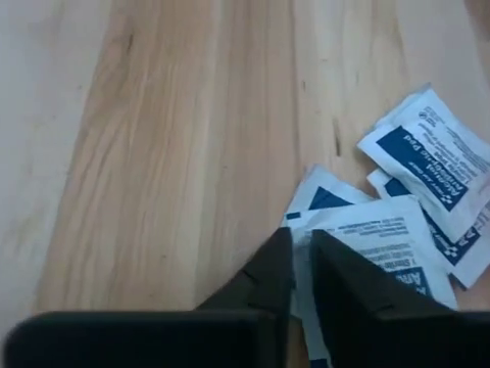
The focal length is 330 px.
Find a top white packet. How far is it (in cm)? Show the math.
Pixel: (449, 168)
Edge pixels: (390, 114), (486, 201)
Size in the image = sqrt((486 - 390)^2 + (201 - 114)^2) = 130 px
True size: about 3.8 cm
Distance from the camera = focal length * true size / size in the image = 330 * 3.8 / 130 = 9.6 cm
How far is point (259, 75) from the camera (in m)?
0.101
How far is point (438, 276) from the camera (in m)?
0.088
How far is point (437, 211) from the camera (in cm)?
9.4
